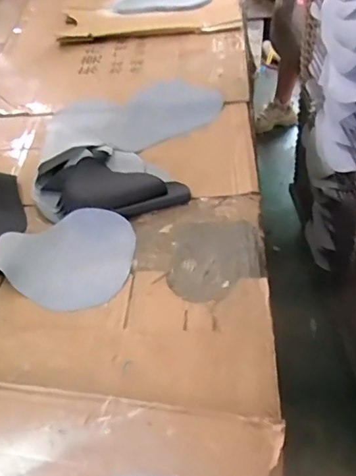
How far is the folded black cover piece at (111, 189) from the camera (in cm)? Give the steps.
Edges: (33, 198), (189, 189)
Physical size ≈ 34.4 cm
Apparent size = √((189 − 33)² + (198 − 189)²) = 156 px
Focal length ≈ 500 px
Distance = focal length × physical size / apparent size = 500 × 34.4 / 156 = 110.3 cm
